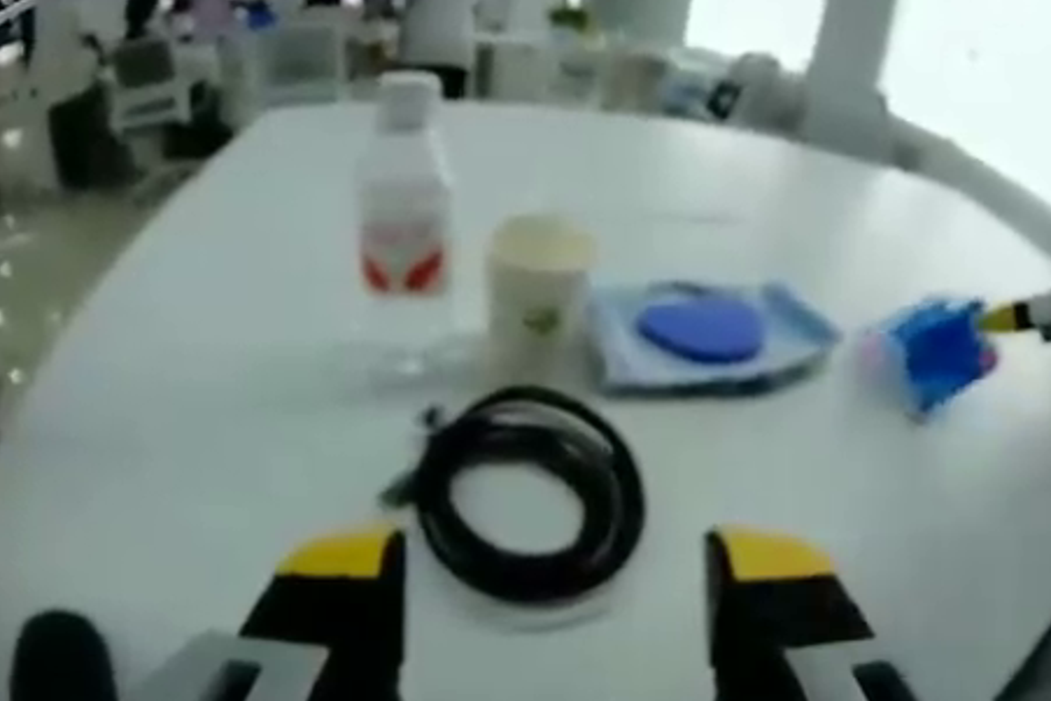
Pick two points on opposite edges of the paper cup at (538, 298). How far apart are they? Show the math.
True size ≈ 5.6 cm
Edge pixels: (490, 298), (586, 298)
Size in the image = 586 - 490 = 96 px
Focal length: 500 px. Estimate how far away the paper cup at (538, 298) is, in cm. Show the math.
Distance = focal length · true size / size in the image = 500 · 5.6 / 96 = 29.2 cm
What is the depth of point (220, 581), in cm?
16.7
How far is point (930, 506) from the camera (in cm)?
24.6
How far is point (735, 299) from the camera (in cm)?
41.0
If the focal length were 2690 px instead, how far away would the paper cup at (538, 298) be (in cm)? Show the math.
Distance = focal length · true size / size in the image = 2690 · 5.6 / 96 = 156.9 cm
